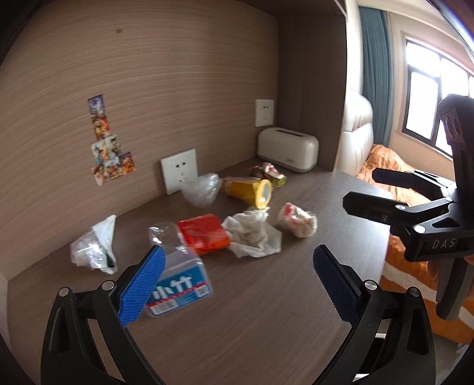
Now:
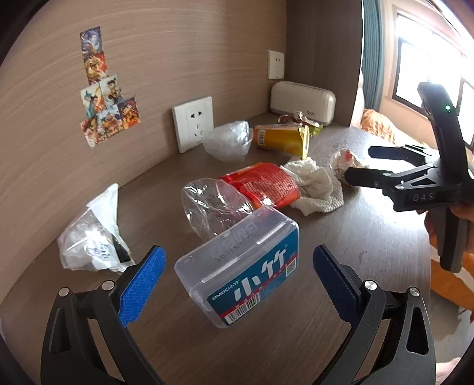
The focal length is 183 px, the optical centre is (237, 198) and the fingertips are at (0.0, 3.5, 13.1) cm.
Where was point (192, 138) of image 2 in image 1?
[177, 183]
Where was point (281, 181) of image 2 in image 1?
[214, 230]
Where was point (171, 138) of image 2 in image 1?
[160, 182]
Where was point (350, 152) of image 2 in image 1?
[290, 206]
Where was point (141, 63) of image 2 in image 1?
[135, 125]
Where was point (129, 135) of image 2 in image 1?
[127, 179]
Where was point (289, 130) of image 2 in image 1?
[248, 184]
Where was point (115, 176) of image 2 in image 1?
[116, 207]
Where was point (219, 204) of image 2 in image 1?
[173, 241]
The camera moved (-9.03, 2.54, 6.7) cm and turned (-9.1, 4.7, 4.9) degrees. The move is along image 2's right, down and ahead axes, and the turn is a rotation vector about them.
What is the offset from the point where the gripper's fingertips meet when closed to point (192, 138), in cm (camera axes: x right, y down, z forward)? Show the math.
In image 1: (177, 183)
Lens distortion: small
With the camera's turn undone = (177, 183) rotated by (9.1, -4.7, -4.9) degrees = (156, 158)
Disparity in x = 156 - 192 = -36 px
Pixels from centre = 156 - 237 = -81 px
Depth = (focal length × move right - pixels from centre × move ahead) / disparity = (183 × (-9.03) - (-81) × 6.7) / (-36) = (-1652.49 - (-542.7)) / (-36) = -1109.79 / (-36) = 30.8 cm
Right of the camera ≈ -8.1 cm
Down from the camera ≈ -10.7 cm
From the fingertips = (right, down, depth) - fingertips = (-8.1, -10.7, 30.8) - (0.0, 3.5, 13.1) = (-8.1, -14.2, 17.7) cm
Between the fingers? no
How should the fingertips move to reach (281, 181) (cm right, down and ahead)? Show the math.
In image 1: (214, 230)
Lens distortion: small
With the camera's turn undone = (214, 230) rotated by (9.1, -4.7, -4.9) degrees = (201, 203)
Disparity in x = 201 - 281 = -80 px
Pixels from centre = 201 - 237 = -36 px
Depth = (focal length × move right - pixels from centre × move ahead) / disparity = (183 × (-9.03) - (-36) × 6.7) / (-80) = (-1652.49 - (-241.2)) / (-80) = -1411.29 / (-80) = 17.6 cm
Right of the camera = (x - centre x) × depth / focal length = (281 - 237) × 17.6 / 183 = 4.2 cm
Down from the camera = (y - centre y) × depth / focal length = (181 - 198) × 17.6 / 183 = -1.6 cm
From the fingertips = (right, down, depth) - fingertips = (4.2, -1.6, 17.6) - (0.0, 3.5, 13.1) = (4.2, -5.1, 4.5) cm
Between the fingers? no
